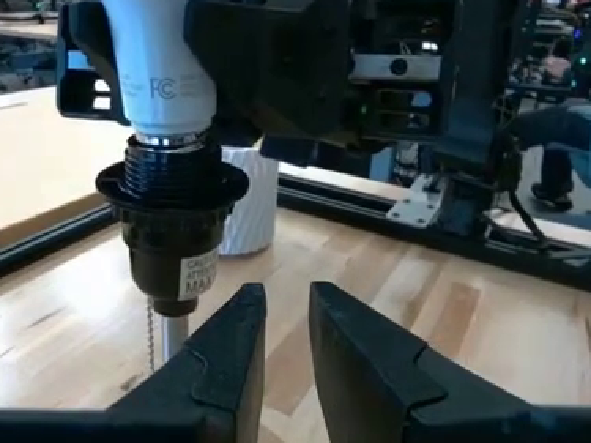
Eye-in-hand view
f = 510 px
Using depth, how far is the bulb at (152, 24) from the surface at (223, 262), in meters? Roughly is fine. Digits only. 0.41
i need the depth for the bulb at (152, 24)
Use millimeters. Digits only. 148
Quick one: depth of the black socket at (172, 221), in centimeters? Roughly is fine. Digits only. 17
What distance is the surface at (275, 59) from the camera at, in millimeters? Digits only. 173
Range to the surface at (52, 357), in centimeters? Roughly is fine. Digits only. 39
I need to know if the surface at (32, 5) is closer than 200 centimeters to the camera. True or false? False
